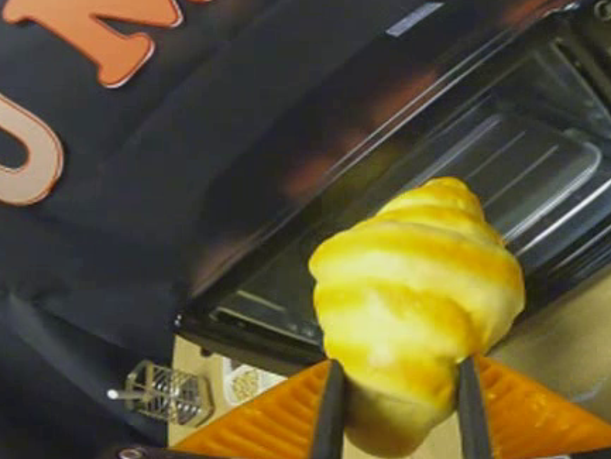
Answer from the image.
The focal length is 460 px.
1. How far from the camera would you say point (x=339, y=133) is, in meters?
0.251
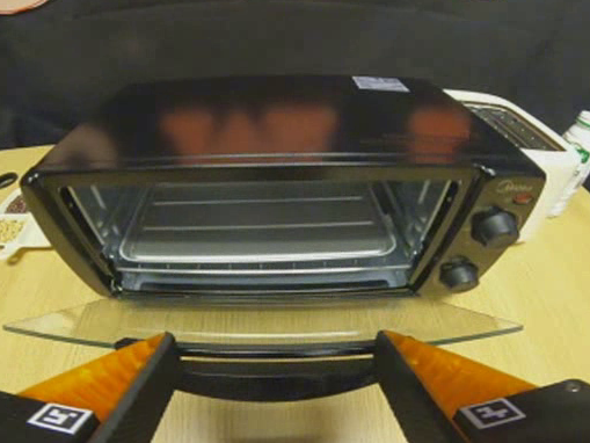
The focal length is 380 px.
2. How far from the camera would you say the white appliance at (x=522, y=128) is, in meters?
0.412
